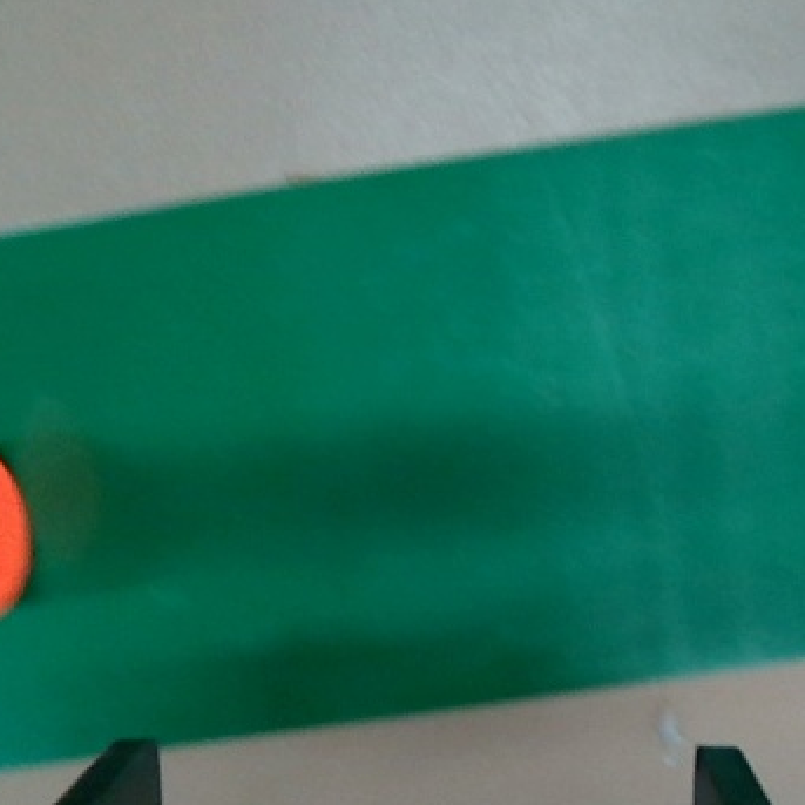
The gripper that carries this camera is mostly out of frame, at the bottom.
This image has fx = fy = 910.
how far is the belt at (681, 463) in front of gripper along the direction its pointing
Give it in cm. ~8.4 centimeters
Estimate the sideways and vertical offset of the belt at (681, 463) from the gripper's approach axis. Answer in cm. 6.1 centimeters to the right, 4.4 centimeters up
